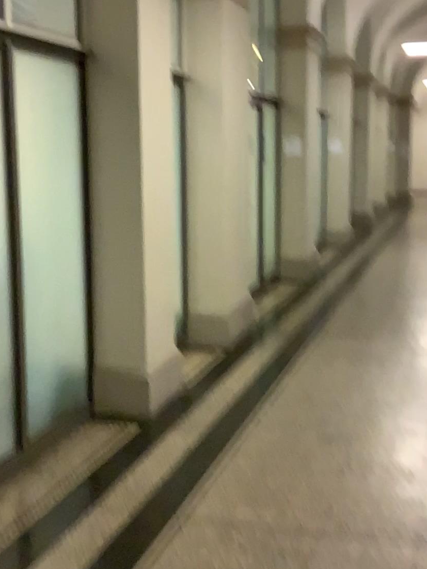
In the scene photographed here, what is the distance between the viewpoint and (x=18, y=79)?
160 inches

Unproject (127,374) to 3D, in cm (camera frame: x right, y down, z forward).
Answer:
(-52, 54, 506)

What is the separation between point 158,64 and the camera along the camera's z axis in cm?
490

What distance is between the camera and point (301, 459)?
4.48 meters

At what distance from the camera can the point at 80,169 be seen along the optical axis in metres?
4.82

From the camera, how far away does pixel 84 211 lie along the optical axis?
487 centimetres

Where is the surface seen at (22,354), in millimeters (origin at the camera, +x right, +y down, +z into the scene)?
(-969, 356, 4250)

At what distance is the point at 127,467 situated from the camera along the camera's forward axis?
4.45 metres

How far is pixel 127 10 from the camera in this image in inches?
185

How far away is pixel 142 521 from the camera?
3.79m

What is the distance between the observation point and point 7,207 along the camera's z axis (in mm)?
4018

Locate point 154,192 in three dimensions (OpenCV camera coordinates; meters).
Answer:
(-0.36, -0.56, 4.98)
